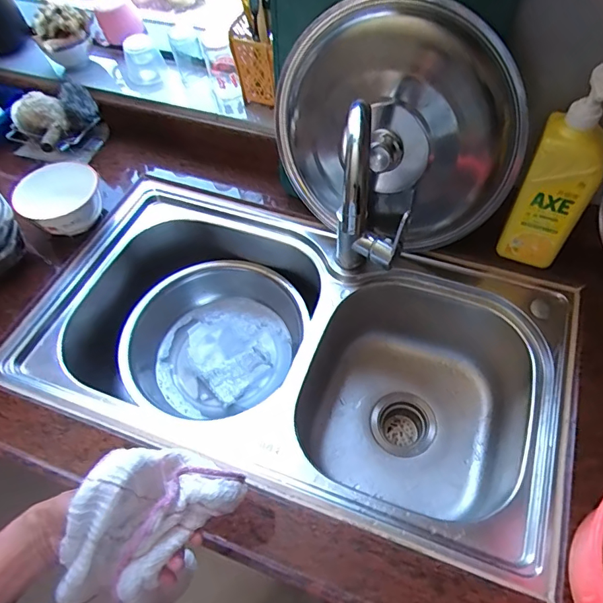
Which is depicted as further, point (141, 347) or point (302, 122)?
point (141, 347)

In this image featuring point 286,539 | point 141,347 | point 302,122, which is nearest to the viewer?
point 286,539

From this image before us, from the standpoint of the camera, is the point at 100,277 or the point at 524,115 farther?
the point at 100,277

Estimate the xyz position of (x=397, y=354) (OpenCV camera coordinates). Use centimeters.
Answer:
(17.8, 9.8, 83.0)

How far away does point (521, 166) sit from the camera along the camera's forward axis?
582 millimetres

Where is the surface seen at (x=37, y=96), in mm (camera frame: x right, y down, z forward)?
(-477, -373, 860)

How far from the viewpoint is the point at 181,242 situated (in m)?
0.868

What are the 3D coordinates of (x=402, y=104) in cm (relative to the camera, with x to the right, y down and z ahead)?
(13.8, -26.8, 61.2)

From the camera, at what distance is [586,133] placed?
511mm

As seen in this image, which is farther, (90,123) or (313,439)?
(90,123)

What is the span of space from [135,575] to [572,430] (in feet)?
1.661

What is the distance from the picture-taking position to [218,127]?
0.829 metres

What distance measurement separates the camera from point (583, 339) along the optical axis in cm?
61.4

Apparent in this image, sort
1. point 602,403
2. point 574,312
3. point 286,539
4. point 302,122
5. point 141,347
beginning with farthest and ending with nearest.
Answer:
point 141,347 > point 302,122 > point 574,312 > point 602,403 > point 286,539

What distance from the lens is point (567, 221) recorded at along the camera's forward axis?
0.593 m

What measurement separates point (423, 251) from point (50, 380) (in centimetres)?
58.0

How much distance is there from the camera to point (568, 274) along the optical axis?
670mm

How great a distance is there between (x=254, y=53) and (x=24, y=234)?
465 millimetres

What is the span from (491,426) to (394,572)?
347 millimetres

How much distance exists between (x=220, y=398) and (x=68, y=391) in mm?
243

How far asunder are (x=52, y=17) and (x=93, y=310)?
1.748 feet

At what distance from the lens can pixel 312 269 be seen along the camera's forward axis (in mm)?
789

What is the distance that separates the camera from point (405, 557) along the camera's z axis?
1.593 feet
